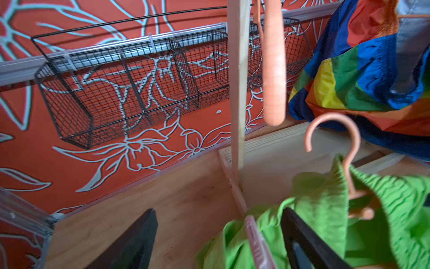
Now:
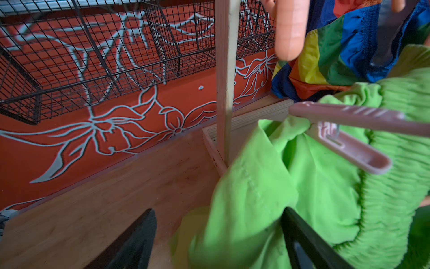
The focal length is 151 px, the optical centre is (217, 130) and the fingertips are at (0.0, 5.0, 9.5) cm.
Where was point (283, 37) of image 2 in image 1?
[268, 104]
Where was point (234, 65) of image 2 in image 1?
[245, 100]
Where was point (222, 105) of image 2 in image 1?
[235, 134]
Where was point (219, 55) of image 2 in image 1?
[232, 93]
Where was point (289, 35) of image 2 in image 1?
[273, 103]
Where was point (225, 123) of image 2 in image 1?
[238, 149]
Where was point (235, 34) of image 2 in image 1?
[244, 78]
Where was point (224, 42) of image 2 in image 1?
[235, 84]
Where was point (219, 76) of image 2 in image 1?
[233, 108]
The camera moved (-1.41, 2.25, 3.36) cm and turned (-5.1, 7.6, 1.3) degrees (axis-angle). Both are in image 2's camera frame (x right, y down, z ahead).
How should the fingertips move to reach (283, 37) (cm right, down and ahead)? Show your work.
Match in image 1: (268, 104)
Lens distortion: small
Corrected for the turn = (268, 104) rotated by (5.1, -7.6, -1.3) degrees = (247, 90)
Parallax in y = 90 − 37 = 53 px
Pixels from centre = 90 − 130 = -40 px
Depth = (focal length × move down − pixels from centre × move ahead) / parallax = (151 × 2.25 − (-40) × 3.36) / 53 = (339.75 − (-134.4)) / 53 = 474.15 / 53 = 8.9 cm
Right of the camera ≈ 3.9 cm
Down from the camera ≈ -5.1 cm
Offset = (right, down, depth) − fingertips = (3.9, -5.1, 8.9) − (0.0, 5.0, 9.5) = (3.9, -10.1, -0.6) cm
If I closed now, would that point be between the fingertips? no
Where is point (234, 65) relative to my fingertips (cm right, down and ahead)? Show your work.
Match in image 1: (245, 100)
Lens distortion: small, but non-square pixels can throw off triangulation
Depth by eye ≈ 24.1 cm
Right of the camera ≈ 2.8 cm
Down from the camera ≈ -9.7 cm
Offset = (right, down, depth) − fingertips = (2.8, -9.7, 24.1) − (0.0, 5.0, 9.5) = (2.8, -14.7, 14.6) cm
If I closed now, would that point be between the fingertips? no
